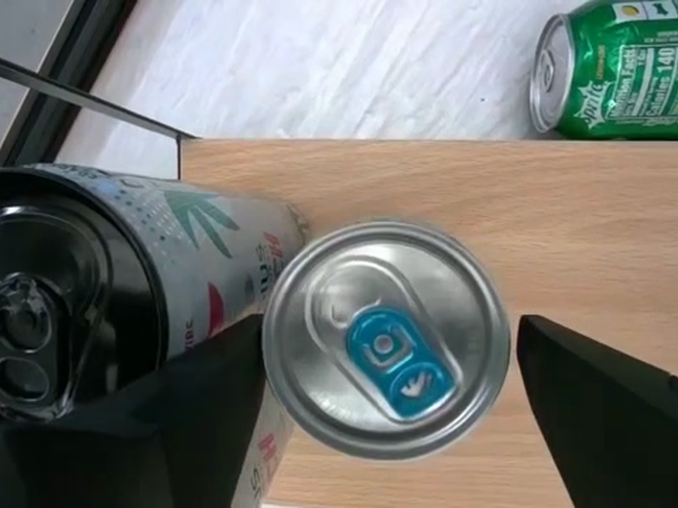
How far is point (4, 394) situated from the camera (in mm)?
82

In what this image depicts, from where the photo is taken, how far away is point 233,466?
8.4 centimetres

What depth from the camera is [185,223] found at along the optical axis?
0.310 ft

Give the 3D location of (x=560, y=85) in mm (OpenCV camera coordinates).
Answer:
(101, -77, 208)

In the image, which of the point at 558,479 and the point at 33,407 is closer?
the point at 33,407

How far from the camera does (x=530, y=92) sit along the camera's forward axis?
0.247 m

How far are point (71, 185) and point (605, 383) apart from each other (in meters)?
0.094

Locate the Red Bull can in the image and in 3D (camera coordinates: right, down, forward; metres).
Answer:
(384, 359), at (0.010, 0.022, 0.095)

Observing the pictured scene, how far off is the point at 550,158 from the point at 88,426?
21.6 cm

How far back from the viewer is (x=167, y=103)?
0.280 meters

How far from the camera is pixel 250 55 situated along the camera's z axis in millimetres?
272

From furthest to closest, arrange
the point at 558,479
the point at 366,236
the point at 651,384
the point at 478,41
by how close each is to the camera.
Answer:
1. the point at 478,41
2. the point at 558,479
3. the point at 366,236
4. the point at 651,384

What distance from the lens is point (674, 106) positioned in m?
0.195

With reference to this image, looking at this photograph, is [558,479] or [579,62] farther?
[558,479]

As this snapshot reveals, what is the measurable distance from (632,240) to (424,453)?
17.5cm

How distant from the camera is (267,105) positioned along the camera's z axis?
0.273 meters

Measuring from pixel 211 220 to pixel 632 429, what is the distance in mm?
90

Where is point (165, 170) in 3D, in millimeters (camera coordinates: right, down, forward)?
(-107, -52, 282)
